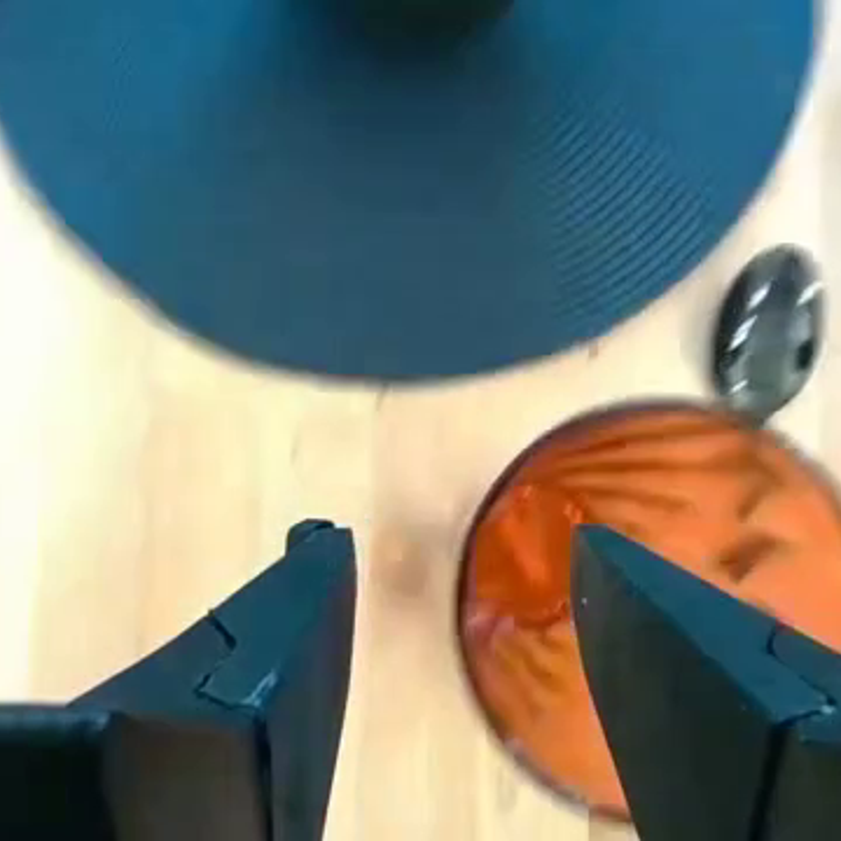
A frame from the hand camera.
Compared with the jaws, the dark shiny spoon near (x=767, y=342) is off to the right.
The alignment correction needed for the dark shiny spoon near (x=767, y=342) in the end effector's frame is 16.0 cm right and 2.1 cm down.
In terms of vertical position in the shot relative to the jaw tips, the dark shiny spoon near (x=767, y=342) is further up.
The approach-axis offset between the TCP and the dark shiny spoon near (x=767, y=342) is 22.2 cm.
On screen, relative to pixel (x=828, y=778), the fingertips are higher.
